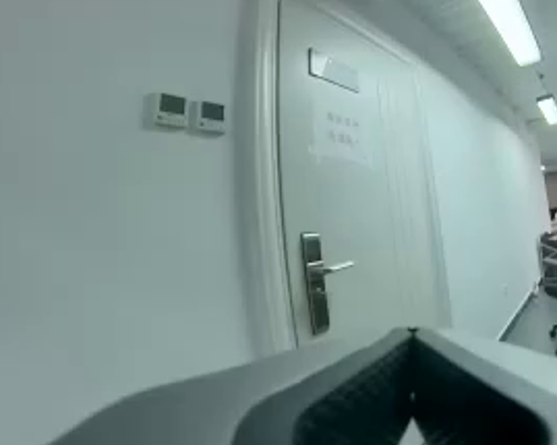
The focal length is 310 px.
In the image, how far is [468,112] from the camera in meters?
1.984

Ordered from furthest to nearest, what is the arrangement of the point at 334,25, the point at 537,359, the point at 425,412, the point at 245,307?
1. the point at 334,25
2. the point at 245,307
3. the point at 425,412
4. the point at 537,359

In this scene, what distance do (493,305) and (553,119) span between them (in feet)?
7.649

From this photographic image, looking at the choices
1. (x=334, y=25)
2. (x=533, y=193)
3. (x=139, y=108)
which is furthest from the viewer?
(x=533, y=193)

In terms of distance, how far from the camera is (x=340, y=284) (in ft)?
3.563

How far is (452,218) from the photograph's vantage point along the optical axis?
5.335 feet

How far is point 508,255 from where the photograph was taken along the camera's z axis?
86.91 inches

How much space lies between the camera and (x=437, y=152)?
5.264 ft

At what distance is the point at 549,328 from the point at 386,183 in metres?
2.082

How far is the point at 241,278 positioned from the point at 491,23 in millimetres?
2317

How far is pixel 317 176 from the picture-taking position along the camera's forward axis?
1.072m

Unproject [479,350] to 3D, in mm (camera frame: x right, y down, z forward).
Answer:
(55, 41, 76)

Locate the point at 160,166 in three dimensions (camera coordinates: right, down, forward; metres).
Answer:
(-0.290, -0.128, 0.799)

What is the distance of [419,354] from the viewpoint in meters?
0.092

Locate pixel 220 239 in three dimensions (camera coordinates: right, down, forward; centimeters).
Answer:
(-15.1, 4.3, 87.2)

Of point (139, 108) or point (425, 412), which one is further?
point (139, 108)

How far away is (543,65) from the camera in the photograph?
76.81 inches

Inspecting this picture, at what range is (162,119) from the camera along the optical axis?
80.2cm

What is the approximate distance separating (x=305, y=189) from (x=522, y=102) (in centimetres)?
361.7

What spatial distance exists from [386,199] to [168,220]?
856mm

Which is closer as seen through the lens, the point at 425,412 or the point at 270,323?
the point at 425,412

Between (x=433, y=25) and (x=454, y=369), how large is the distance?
242.4cm

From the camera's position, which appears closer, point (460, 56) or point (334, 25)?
point (334, 25)
